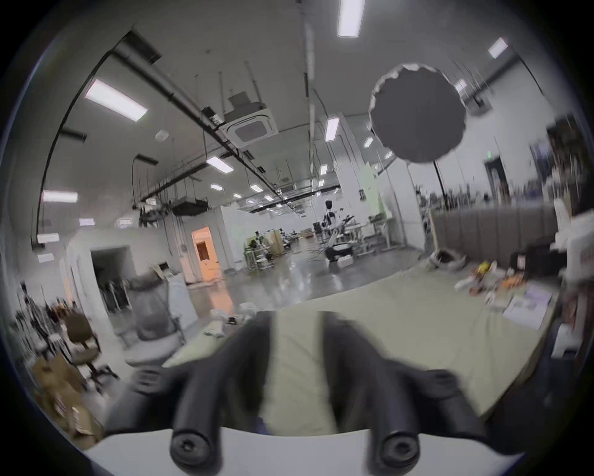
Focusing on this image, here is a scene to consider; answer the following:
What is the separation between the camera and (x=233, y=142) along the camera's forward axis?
3279mm

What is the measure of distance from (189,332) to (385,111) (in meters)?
3.359

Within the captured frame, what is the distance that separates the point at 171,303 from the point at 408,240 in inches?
176.37

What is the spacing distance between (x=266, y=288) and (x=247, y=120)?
136.44 inches

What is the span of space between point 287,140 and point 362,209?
4311 millimetres

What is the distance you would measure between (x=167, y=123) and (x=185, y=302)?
500.0 centimetres

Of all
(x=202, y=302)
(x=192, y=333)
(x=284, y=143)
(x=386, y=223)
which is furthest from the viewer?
(x=284, y=143)

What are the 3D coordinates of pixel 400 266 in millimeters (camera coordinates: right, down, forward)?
(1698, 456, 2545)

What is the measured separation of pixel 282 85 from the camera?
3841mm

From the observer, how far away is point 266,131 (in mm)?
3317

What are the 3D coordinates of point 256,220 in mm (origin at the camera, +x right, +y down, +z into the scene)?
(-1834, -823, 7727)

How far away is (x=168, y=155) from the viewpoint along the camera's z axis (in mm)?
4876

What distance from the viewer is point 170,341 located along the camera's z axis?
1068mm

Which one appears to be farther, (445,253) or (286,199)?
(286,199)

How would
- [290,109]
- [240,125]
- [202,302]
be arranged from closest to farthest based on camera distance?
[240,125]
[202,302]
[290,109]

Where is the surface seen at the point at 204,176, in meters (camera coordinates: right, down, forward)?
(-4.265, -2.863, 7.048)

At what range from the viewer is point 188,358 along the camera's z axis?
70.4 centimetres

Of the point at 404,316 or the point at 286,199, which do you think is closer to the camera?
the point at 404,316

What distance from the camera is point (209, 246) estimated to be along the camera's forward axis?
6638mm

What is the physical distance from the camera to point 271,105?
15.253ft

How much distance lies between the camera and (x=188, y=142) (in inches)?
185.00

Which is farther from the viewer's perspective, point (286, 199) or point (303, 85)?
point (286, 199)

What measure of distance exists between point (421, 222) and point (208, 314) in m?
4.073
